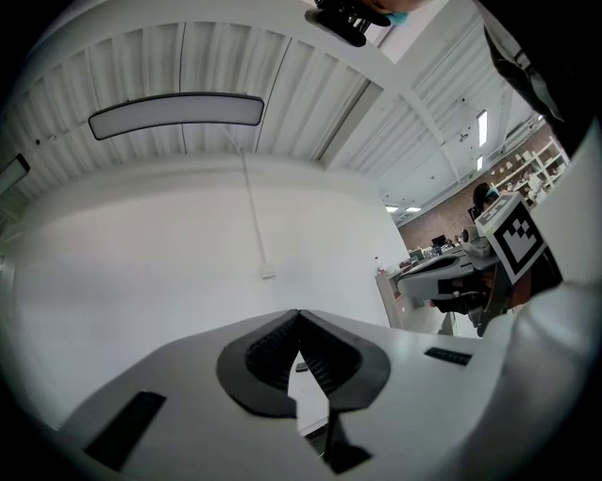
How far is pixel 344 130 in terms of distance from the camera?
1.354 metres

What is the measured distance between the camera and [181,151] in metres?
0.992

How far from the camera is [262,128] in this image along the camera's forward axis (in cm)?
114.8

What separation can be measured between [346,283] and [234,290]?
0.840 m

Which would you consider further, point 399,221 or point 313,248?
point 399,221

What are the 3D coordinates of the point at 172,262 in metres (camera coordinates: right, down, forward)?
(-0.784, 0.136, 0.687)

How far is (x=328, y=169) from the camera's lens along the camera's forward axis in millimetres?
1693

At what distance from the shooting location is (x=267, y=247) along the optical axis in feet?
3.204

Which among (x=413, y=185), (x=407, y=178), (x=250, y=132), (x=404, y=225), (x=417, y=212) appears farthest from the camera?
(x=404, y=225)

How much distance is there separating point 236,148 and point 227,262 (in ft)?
3.648

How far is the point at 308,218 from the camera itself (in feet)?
4.034

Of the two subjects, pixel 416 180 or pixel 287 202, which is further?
pixel 416 180

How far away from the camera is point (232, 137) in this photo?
110.9 cm

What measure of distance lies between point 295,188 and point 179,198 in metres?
1.000

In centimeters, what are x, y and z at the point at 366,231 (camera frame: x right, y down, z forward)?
(72.1, -9.9, 148.7)

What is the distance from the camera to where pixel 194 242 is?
2.594ft

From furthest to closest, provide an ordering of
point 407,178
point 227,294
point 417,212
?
point 417,212, point 407,178, point 227,294

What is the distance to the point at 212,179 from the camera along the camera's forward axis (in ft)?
3.342

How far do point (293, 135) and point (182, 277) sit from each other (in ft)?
5.329

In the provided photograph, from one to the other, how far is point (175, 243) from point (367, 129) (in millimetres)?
2155

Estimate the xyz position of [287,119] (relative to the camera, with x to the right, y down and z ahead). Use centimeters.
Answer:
(-13.1, -118.7, 113.9)

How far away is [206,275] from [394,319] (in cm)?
154.0
